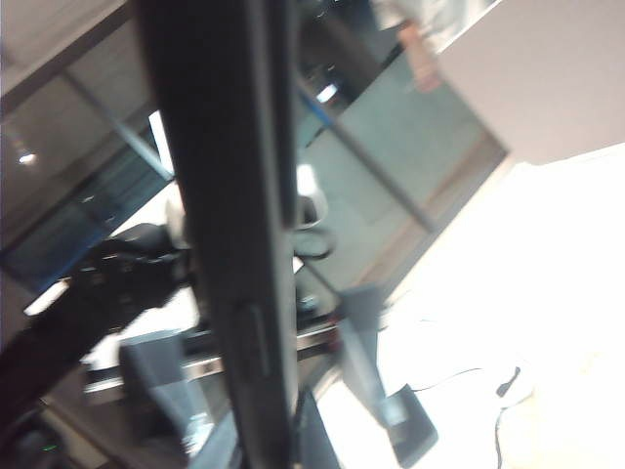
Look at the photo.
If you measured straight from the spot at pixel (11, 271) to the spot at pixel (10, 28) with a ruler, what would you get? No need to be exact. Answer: Approx. 1.6 m
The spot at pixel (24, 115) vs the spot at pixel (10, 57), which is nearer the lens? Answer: The spot at pixel (10, 57)
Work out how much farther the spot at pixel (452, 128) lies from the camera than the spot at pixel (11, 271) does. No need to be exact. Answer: Approx. 0.6 m
